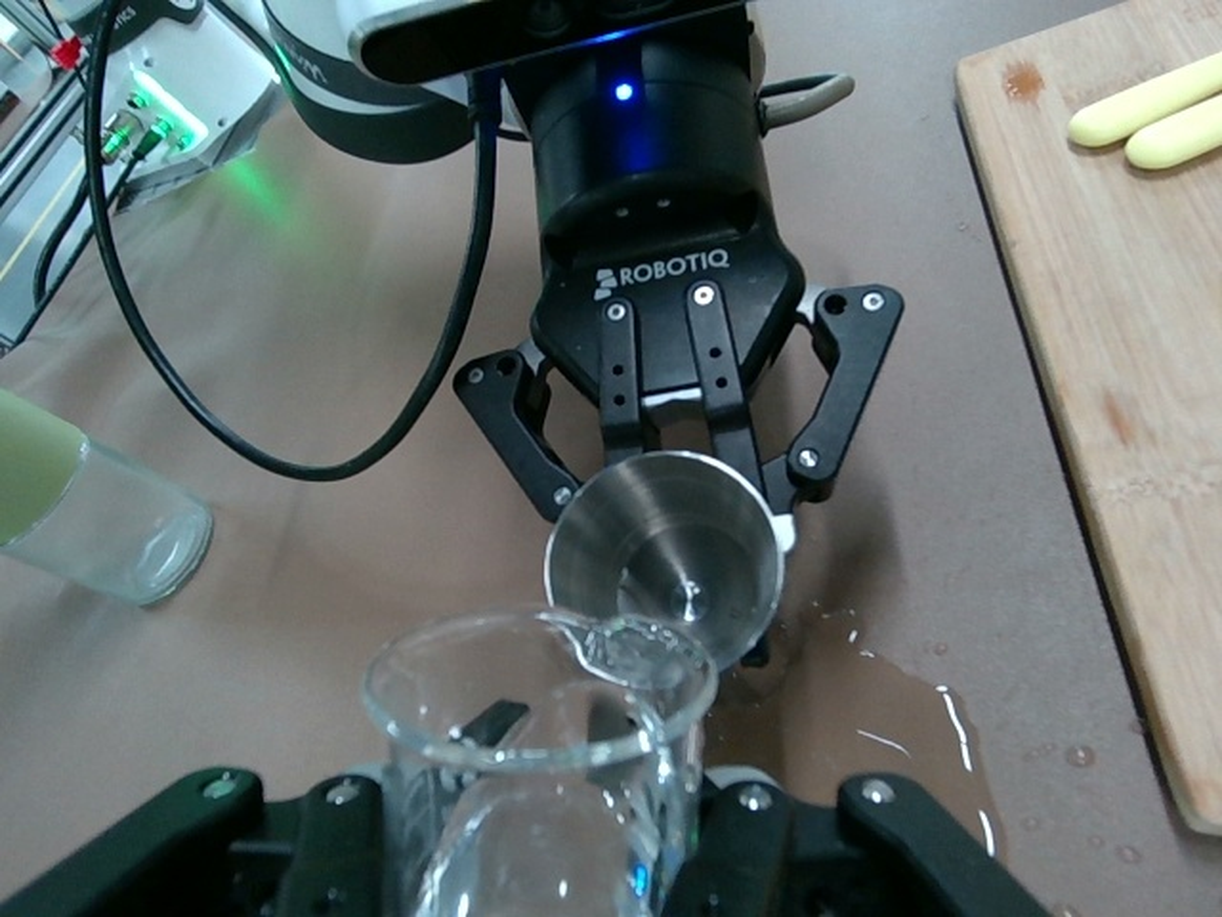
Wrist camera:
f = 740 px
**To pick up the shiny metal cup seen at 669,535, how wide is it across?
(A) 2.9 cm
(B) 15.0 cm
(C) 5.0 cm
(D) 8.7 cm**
C

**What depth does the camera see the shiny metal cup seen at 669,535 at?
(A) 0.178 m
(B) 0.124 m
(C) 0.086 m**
A

